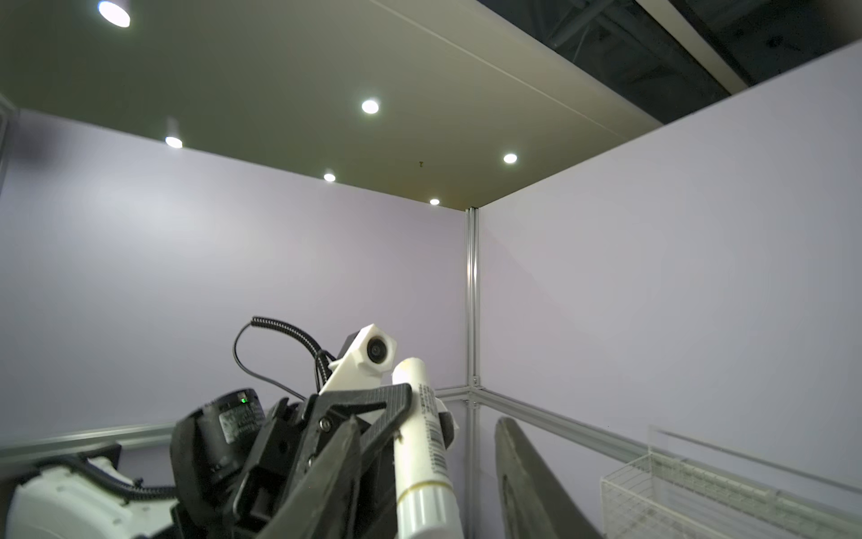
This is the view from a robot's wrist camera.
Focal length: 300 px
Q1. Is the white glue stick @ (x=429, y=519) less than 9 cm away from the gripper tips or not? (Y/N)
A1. Y

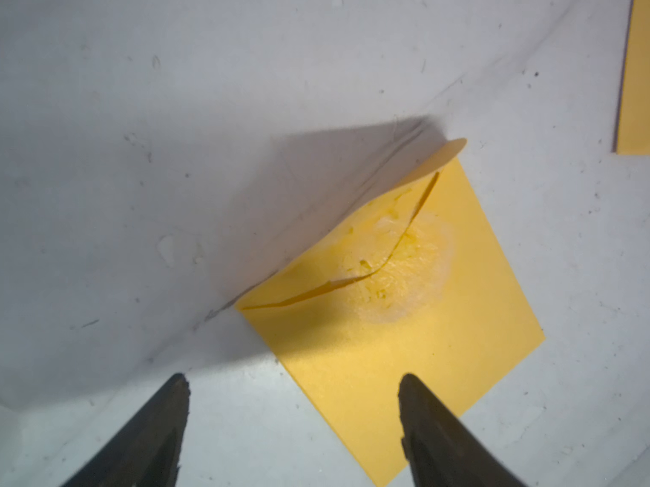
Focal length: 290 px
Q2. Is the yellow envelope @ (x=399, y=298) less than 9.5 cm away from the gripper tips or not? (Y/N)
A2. Y

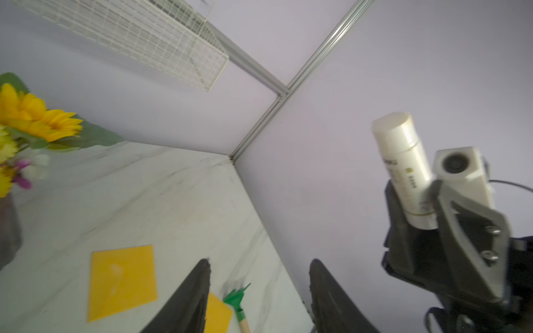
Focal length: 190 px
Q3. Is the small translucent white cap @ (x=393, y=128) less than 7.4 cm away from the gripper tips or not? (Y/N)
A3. N

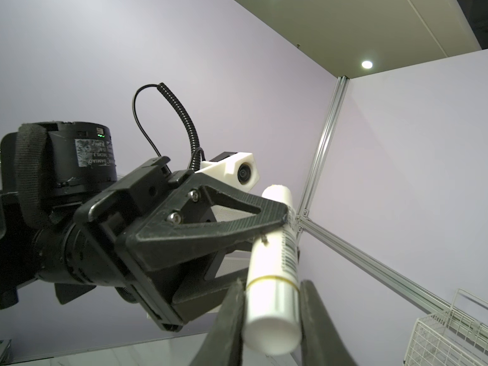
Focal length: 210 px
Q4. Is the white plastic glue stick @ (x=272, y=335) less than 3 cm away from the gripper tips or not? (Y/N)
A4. Y

